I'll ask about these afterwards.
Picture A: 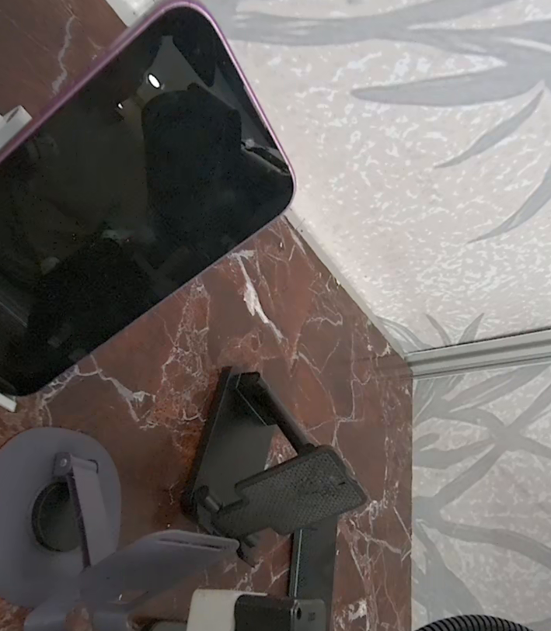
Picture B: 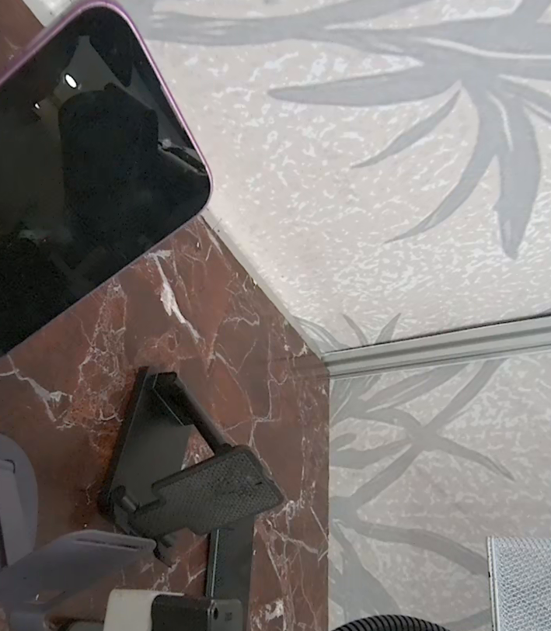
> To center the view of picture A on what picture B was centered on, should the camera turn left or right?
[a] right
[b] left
a
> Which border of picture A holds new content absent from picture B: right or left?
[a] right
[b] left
b
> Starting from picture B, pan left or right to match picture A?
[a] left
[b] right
a
